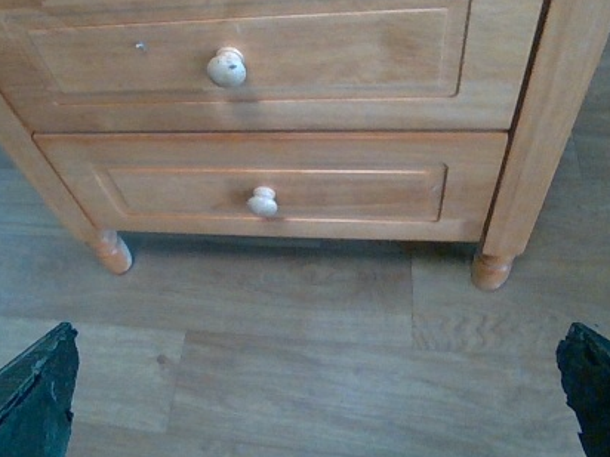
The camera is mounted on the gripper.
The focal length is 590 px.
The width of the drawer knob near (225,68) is 2.3 centimetres.
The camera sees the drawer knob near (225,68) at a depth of 36.6 centimetres.
